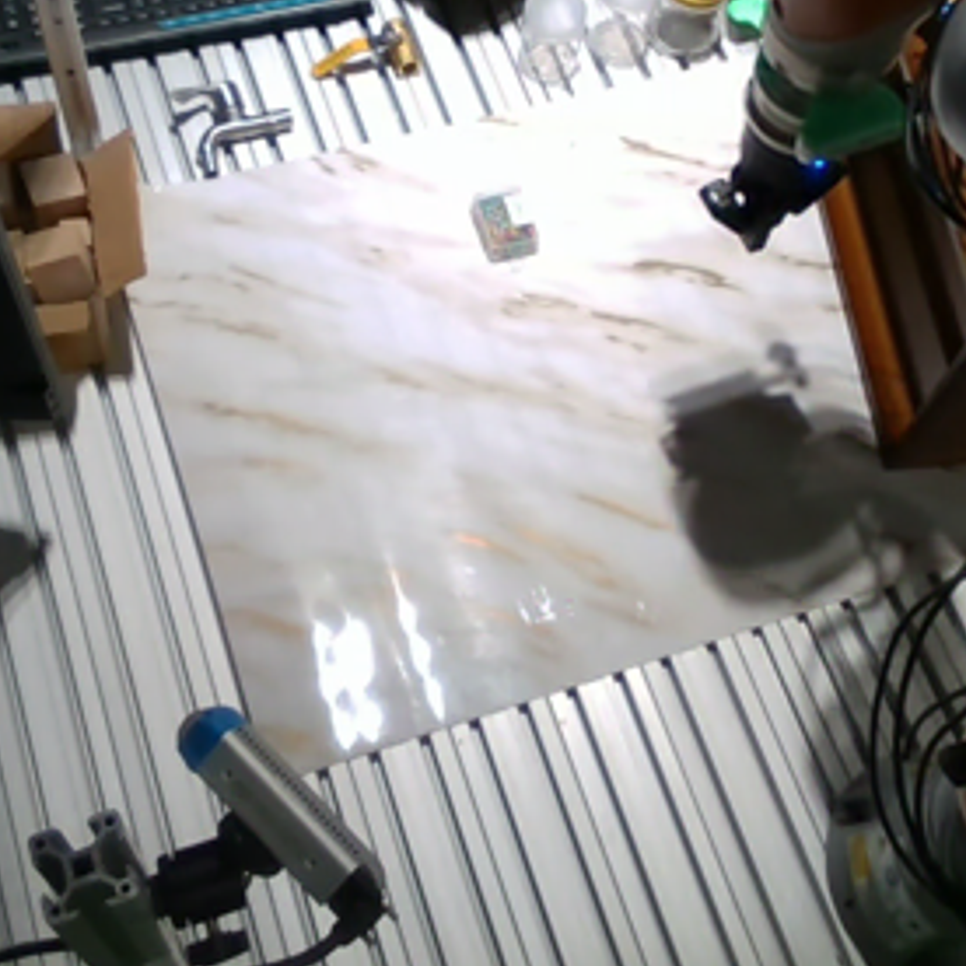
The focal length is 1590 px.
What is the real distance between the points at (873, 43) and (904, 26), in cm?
2.4
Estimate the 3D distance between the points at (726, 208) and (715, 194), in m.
0.014
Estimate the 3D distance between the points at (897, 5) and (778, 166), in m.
0.212
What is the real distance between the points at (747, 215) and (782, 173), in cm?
9.3
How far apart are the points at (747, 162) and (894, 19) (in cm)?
22.4
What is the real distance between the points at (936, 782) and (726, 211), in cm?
47.1
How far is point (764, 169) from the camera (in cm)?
120.8
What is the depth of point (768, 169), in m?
1.206
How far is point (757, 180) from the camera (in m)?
1.233
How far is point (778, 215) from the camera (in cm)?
129.8
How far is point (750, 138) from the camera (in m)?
1.206
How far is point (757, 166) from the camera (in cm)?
121.1
